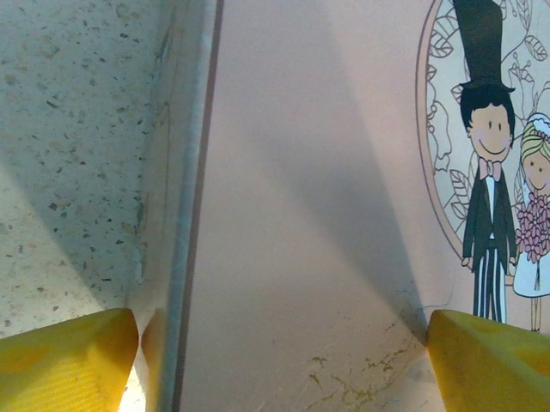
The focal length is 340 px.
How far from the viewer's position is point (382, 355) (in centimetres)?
8.7

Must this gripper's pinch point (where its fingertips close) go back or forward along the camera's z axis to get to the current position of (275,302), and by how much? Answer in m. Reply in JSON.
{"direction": "back", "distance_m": 0.021}

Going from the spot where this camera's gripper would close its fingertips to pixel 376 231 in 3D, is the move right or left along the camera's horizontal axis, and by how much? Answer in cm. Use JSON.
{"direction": "right", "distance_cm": 2.5}

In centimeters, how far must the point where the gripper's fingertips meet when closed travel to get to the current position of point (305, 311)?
2.1

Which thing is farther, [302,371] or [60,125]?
[60,125]

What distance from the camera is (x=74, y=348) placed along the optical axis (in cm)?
6.8

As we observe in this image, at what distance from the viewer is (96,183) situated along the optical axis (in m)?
0.128

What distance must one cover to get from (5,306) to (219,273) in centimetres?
9.6

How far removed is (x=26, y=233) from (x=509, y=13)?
18.9cm

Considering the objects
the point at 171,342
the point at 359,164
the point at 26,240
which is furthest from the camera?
the point at 26,240

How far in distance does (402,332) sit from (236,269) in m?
0.053

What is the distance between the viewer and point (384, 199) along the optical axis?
88 mm

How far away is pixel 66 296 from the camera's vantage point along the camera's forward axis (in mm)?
122

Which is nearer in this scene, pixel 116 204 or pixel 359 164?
pixel 359 164

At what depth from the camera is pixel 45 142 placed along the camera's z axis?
121 mm

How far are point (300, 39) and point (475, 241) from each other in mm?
83

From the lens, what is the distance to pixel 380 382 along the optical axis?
87 mm

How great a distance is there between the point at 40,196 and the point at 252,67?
0.097m

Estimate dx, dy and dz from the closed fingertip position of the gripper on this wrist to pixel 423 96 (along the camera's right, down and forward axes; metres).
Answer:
(0.042, -0.066, 0.004)

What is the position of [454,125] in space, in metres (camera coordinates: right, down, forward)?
(0.056, -0.025, 0.104)

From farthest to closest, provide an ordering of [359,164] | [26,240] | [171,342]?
[26,240] → [359,164] → [171,342]

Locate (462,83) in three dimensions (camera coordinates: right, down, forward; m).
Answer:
(0.060, -0.039, 0.106)

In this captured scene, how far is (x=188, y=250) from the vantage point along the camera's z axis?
0.210 feet

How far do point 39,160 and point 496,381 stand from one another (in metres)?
0.149

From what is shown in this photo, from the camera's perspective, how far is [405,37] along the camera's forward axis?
9.4 cm

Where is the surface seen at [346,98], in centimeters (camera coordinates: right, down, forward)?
(1.8, -2.7, 8.3)

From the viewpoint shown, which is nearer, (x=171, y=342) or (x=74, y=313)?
(x=171, y=342)
